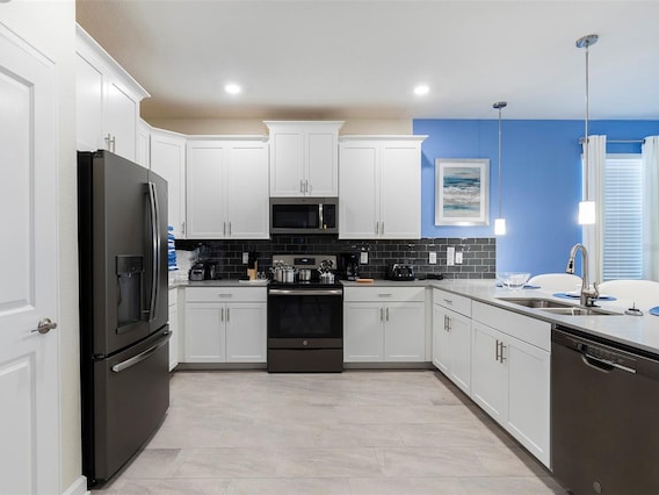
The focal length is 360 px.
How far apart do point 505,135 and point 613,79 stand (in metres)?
1.11

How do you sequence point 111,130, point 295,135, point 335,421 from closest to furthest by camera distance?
point 111,130 → point 335,421 → point 295,135

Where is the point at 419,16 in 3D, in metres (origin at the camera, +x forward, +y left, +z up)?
(2.36, -0.58, 1.51)

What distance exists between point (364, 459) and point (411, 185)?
2766mm

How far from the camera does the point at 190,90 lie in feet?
11.0

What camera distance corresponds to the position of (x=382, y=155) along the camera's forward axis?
395 cm

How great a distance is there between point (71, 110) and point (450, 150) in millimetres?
3777

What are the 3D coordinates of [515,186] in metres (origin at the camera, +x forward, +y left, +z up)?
(4.31, -2.19, 0.72)

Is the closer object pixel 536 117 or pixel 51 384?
pixel 51 384

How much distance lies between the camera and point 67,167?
1.65 metres

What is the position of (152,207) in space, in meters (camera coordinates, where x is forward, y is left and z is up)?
(2.15, 1.10, 0.25)

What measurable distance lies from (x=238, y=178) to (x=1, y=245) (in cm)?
271

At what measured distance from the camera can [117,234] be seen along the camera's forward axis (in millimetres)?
1863

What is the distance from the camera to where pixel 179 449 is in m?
2.22

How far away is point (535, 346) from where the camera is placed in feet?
6.68

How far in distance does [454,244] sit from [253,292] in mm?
2422

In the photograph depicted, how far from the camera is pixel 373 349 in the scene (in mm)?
3709

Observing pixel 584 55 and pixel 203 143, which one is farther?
pixel 203 143

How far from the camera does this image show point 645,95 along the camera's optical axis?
370 cm

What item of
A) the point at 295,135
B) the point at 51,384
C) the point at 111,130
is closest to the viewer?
the point at 51,384

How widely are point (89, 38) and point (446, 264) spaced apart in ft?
12.7

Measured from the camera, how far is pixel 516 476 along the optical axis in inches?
80.2
